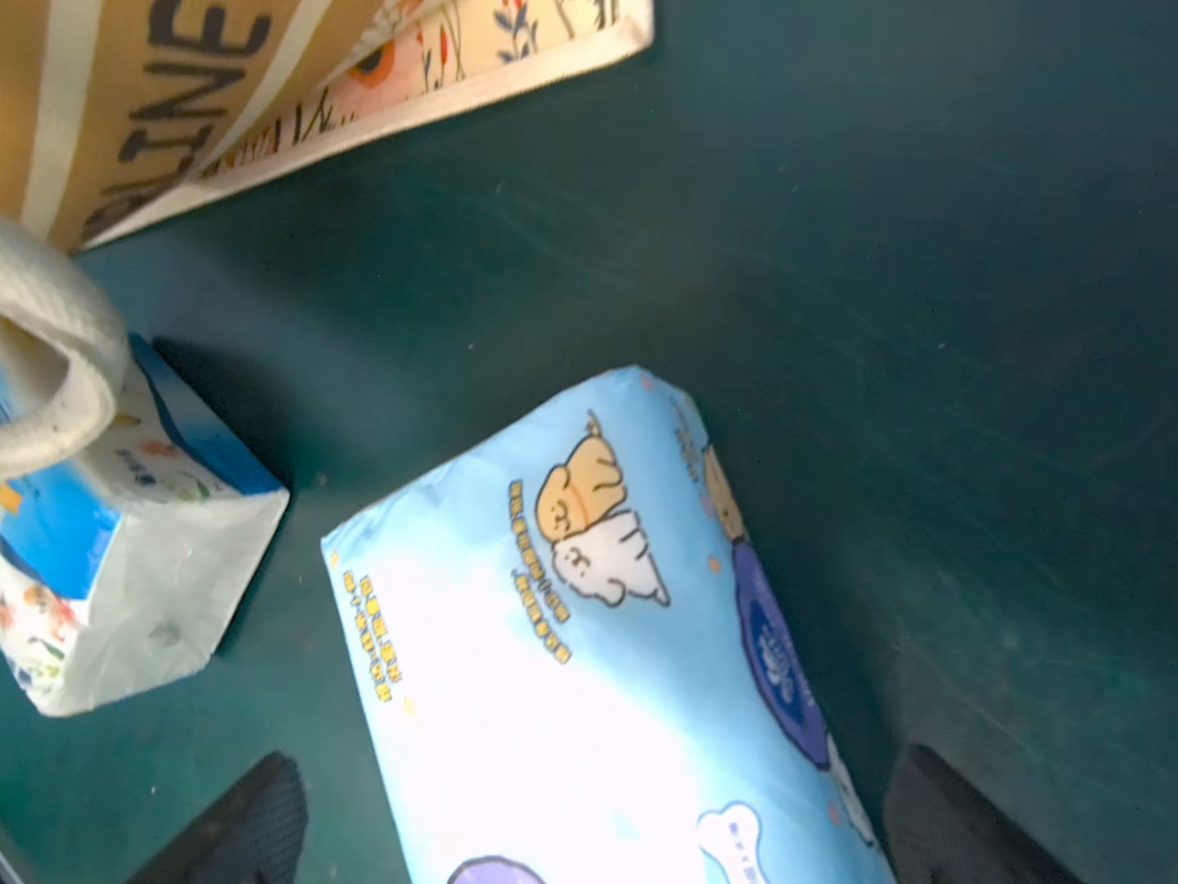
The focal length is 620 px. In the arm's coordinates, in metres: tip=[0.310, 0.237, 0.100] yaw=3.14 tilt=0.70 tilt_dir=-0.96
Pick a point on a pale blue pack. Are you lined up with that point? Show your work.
Pale blue pack: at (606, 685)
Going straight down, the gripper lands at: (646, 742)
Gap right in the picture ~ -0.008 m
Gap up in the picture ~ 0.009 m
Picture right, in the arm's axes = (cos(yaw), sin(yaw)) = (cos(3.14), sin(3.14)) = (-1.000, 0.002)
Picture up, in the arm's axes = (-sin(yaw), cos(yaw)) = (-0.002, -1.000)
Move = gap right * picture right + gap up * picture up = -0.008 * (-1.000, 0.002) + 0.009 * (-0.002, -1.000) = (0.008, -0.009) m
Target = tip + move = (0.310, 0.237) + (0.008, -0.009) = (0.318, 0.228) m
Length of the move = sqrt(0.008**2 + (-0.009)**2) = 0.012 m
Lined up (within 0.02 m)? 0.012 < 0.02, so yes
